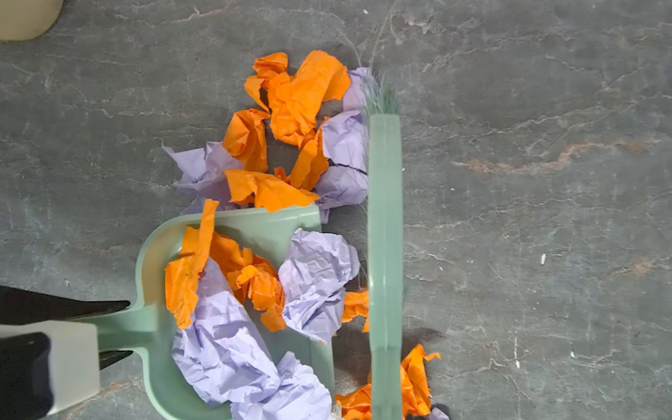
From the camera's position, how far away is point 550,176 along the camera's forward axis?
29.1cm

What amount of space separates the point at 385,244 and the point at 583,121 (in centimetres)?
29.4

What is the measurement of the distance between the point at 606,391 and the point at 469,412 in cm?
12.1

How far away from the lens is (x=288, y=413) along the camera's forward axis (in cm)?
24.4

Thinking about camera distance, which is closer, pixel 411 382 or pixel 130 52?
pixel 411 382

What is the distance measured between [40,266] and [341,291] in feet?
0.932

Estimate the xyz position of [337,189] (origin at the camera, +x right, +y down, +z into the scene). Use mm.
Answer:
(3, -16, 318)

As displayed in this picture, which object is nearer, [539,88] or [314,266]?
[314,266]

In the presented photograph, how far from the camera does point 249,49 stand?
343 mm

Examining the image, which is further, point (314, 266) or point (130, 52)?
point (130, 52)

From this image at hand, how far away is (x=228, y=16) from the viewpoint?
34.7cm

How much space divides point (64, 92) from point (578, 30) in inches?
18.27

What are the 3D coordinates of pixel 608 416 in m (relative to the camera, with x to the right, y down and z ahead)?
(0.237, 0.168, 0.268)

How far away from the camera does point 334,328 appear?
25.9cm

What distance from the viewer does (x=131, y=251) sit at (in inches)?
13.64

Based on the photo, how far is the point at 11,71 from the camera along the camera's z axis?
37.5 cm

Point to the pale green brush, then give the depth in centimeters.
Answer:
(384, 225), 9.5 centimeters

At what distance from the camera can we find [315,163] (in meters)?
0.312
